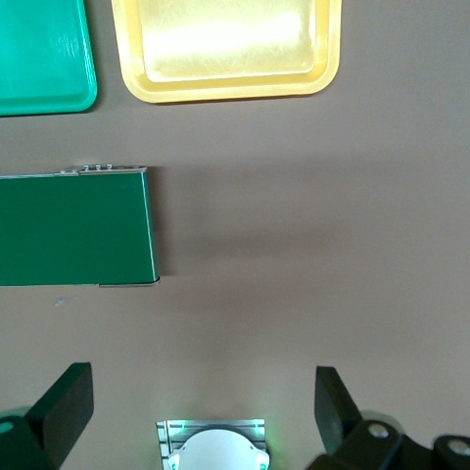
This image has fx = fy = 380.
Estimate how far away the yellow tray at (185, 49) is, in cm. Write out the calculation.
Actual span ≈ 26.5 cm
Edge pixels: (119, 51), (339, 51)
Span in pixels = 339 − 119 = 220 px
Distance = focal length × actual span ÷ span in pixels = 380 × 26.5 ÷ 220 = 45.8 cm
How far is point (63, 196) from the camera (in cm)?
47.7
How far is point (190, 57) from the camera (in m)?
0.478
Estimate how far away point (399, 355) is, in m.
0.628
